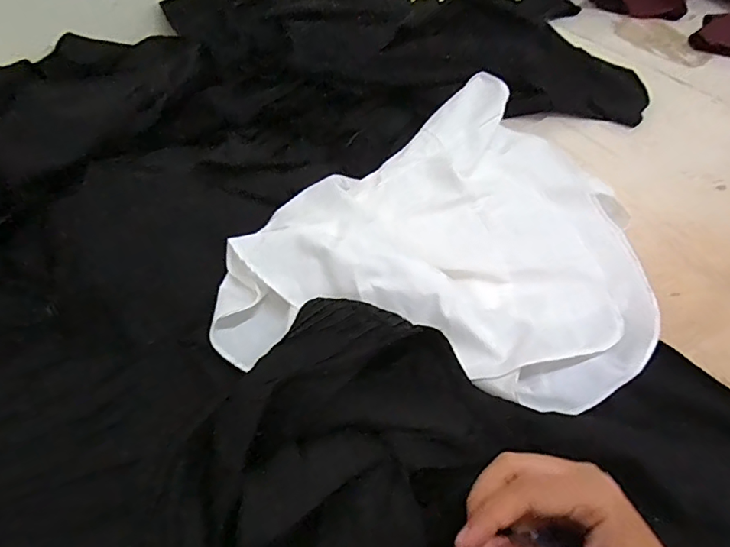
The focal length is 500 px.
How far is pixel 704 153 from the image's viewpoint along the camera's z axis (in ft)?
2.014

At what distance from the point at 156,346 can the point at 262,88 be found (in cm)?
44.8

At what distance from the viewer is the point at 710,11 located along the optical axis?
0.853 metres

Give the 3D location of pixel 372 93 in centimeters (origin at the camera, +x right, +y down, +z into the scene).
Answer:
(1.1, -26.1, 71.9)

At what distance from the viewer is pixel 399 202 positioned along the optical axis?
45.0 centimetres

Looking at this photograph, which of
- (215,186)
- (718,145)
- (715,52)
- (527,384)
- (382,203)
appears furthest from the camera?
(715,52)

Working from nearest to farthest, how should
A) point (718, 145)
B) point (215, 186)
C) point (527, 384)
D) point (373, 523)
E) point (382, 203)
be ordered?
point (373, 523) → point (527, 384) → point (382, 203) → point (215, 186) → point (718, 145)

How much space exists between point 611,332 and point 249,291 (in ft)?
1.014

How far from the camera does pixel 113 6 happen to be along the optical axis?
1.019 m

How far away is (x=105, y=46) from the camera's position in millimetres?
764

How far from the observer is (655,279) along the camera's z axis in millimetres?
501

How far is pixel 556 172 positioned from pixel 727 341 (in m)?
0.216

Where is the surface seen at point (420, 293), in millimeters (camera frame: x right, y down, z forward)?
(45, 16, 403)

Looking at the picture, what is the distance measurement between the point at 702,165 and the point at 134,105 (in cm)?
72.1

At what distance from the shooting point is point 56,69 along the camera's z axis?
70.9 cm

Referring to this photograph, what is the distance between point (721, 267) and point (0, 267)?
706 millimetres

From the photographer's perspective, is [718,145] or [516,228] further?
[718,145]

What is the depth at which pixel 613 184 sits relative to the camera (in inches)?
23.65

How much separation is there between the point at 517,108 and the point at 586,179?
235 millimetres

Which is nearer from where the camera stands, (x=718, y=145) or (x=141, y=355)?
(x=141, y=355)

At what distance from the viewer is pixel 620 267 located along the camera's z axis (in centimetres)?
46.3

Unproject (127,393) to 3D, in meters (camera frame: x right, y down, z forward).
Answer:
(-0.185, 0.093, 0.386)

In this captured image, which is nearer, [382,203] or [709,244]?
[382,203]
